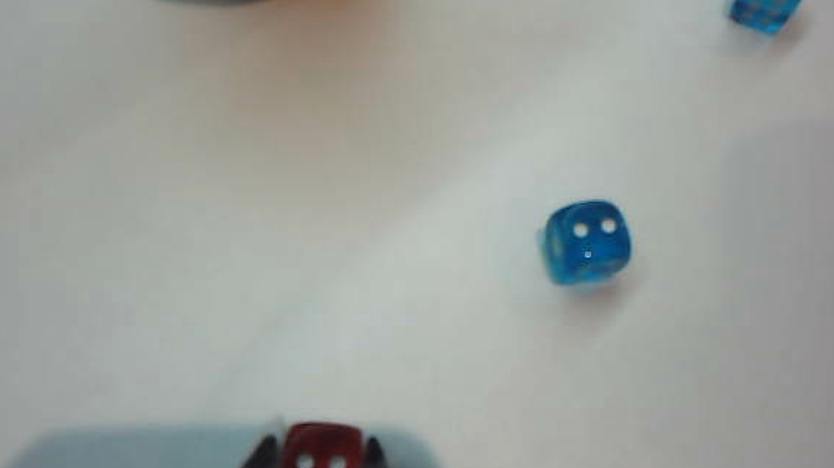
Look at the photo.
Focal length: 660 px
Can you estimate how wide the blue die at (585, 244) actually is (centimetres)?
1.4
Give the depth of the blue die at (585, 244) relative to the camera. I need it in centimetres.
11.2
